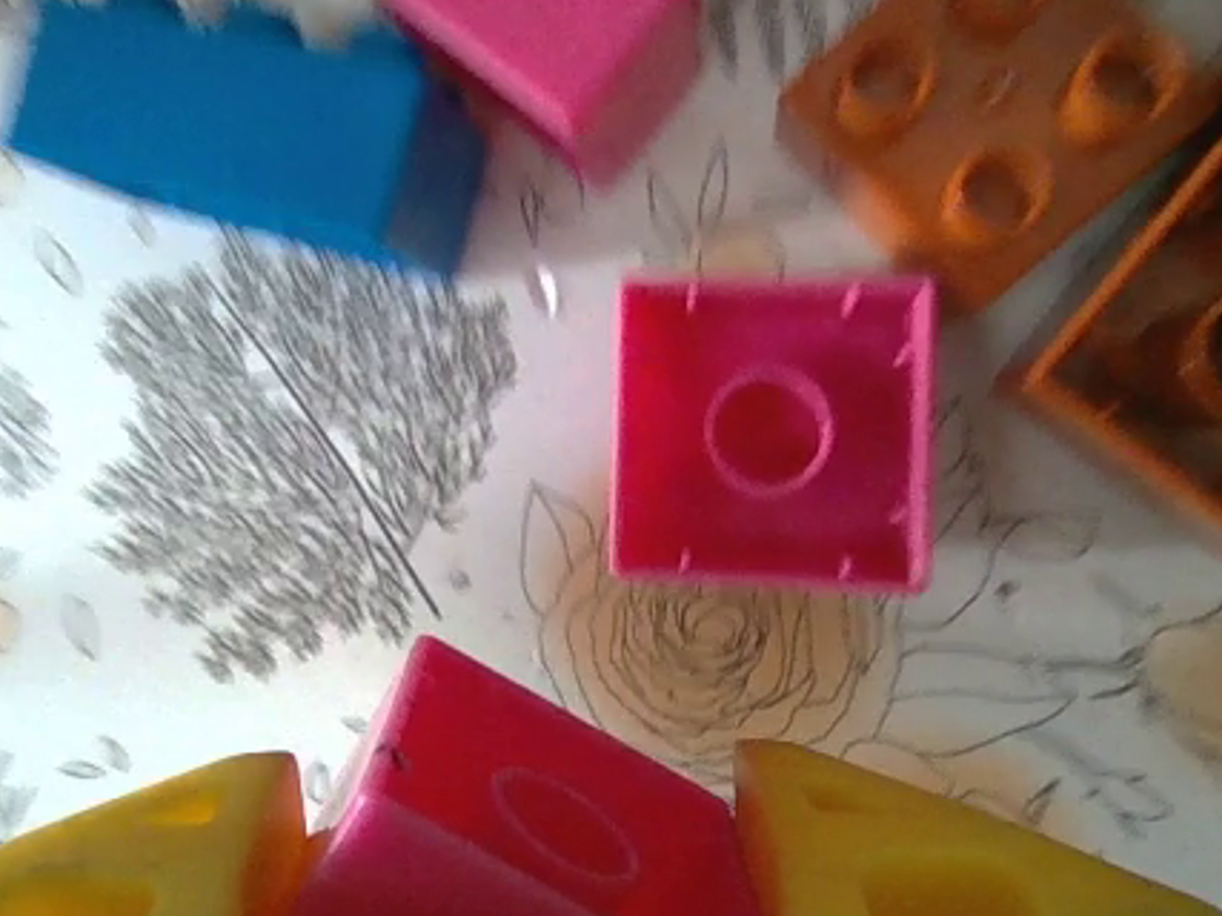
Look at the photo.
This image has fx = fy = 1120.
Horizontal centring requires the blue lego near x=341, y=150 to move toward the right.
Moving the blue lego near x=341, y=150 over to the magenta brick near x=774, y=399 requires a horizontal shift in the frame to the right.
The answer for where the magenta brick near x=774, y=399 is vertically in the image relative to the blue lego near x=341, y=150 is down.
